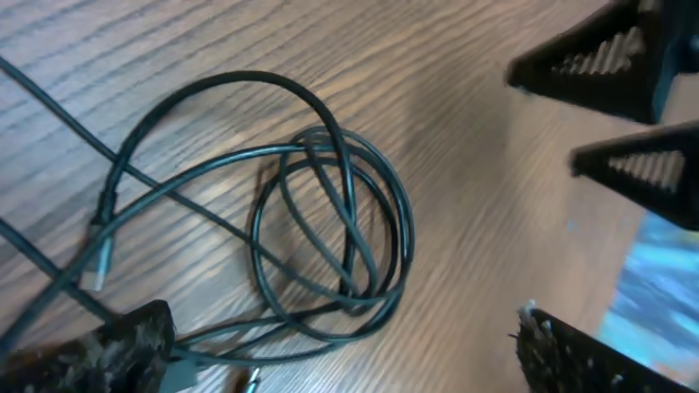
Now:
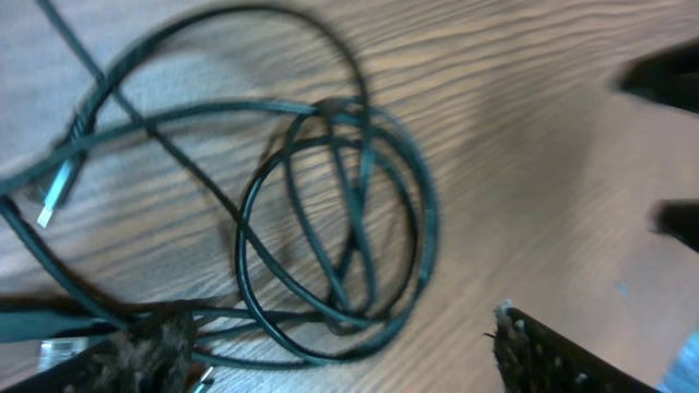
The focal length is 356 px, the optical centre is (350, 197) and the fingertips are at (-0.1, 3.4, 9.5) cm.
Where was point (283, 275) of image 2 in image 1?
[298, 277]
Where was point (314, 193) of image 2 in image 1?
[306, 207]
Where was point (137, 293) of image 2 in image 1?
[182, 324]
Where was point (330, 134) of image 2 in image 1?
[310, 158]
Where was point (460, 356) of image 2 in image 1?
[450, 310]
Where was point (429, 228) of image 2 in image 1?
[402, 214]
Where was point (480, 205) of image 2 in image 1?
[437, 184]
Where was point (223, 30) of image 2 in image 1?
[200, 94]
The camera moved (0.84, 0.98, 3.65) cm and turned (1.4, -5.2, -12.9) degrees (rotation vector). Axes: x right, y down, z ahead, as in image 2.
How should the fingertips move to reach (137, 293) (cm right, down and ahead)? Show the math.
In image 1: (182, 324)
Lens distortion: small
Without the rotation = (182, 324) rotated by (-1.4, 5.2, 12.9) degrees = (195, 292)
Disparity in x = 195 - 137 = 58 px
Pixels from centre = 195 - 350 = -155 px
Depth = (focal length · move right - pixels from centre · move ahead) / disparity = (356 · 0.84 - (-155) · 3.65) / 58 = (299.04 - (-565.75)) / 58 = 864.79 / 58 = 14.9 cm
Right of the camera = (x - centre x) · depth / focal length = (137 - 350) · 14.9 / 356 = -8.9 cm
Down from the camera = (y - centre y) · depth / focal length = (293 - 197) · 14.9 / 356 = 4.0 cm
Offset = (right, down, depth) - fingertips = (-8.9, 4.0, 14.9) - (-0.1, 3.4, 9.5) = (-8.8, 0.6, 5.4) cm
Between the fingers? no
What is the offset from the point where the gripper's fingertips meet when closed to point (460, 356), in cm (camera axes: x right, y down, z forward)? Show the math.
In image 1: (450, 310)
Lens distortion: small
Without the rotation = (450, 310) rotated by (-1.4, 5.2, 12.9) degrees = (456, 347)
Disparity in y = 347 - 356 = -9 px, too small to triangulate
Estimated depth ≈ 24.0 cm
Right of the camera = (x - centre x) · depth / focal length = (460 - 350) · 24.0 / 356 = 7.4 cm
Down from the camera = (y - centre y) · depth / focal length = (356 - 197) · 24.0 / 356 = 10.7 cm
Offset = (right, down, depth) - fingertips = (7.4, 10.7, 24.0) - (-0.1, 3.4, 9.5) = (7.5, 7.3, 14.5) cm
Between the fingers? no
